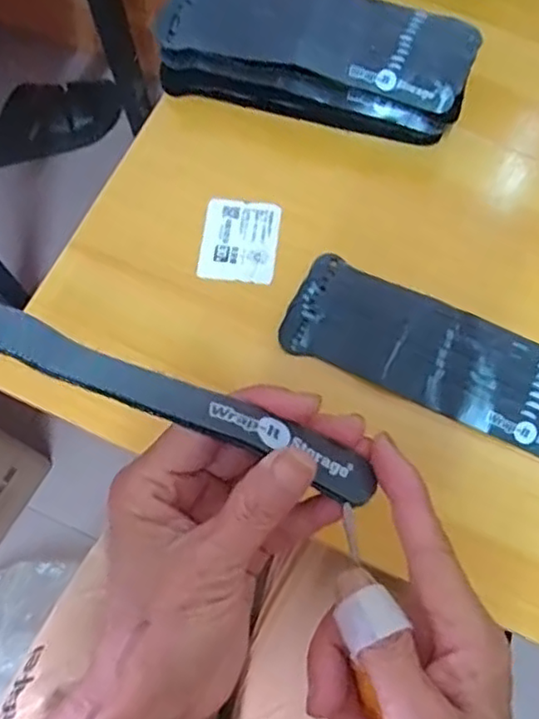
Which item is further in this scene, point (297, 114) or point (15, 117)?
point (15, 117)

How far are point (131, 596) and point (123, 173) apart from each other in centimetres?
31.9

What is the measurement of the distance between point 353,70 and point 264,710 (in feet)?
1.446

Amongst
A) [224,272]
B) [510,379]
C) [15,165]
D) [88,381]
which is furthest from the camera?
[15,165]

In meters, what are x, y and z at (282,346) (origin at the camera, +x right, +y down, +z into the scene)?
(0.008, -0.008, 0.411)

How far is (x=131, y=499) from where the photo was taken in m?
0.236

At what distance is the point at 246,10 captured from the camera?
0.449 metres

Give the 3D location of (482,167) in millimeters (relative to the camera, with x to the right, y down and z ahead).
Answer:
(151, -136, 468)

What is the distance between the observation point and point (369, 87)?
0.433 metres

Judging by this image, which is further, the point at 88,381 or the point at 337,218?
the point at 337,218

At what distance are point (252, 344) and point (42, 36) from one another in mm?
957

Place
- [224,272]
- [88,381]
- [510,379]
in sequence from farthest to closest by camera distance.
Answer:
[224,272] > [510,379] > [88,381]

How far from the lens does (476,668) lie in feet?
0.701

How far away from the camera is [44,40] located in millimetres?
1129

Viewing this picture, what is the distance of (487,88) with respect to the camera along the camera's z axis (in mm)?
481

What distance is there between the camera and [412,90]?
43.0 centimetres

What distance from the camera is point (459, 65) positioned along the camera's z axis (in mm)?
437

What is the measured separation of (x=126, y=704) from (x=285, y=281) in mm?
272

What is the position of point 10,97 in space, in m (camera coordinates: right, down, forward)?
(-0.424, -0.428, 1.114)

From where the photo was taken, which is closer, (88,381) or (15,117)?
(88,381)

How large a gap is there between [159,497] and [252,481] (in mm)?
38

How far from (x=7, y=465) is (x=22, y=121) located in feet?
1.986

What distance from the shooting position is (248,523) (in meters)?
0.221
